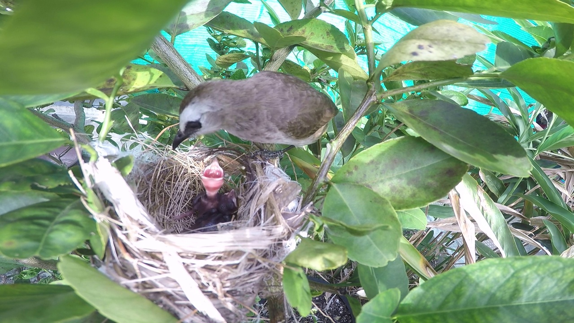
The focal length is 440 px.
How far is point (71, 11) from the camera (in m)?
0.167
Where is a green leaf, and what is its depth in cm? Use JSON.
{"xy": [464, 135], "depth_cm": 30.4}
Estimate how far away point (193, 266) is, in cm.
32.4
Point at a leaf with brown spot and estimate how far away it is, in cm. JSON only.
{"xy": [404, 171], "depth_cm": 31.7}
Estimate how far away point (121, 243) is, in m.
0.311
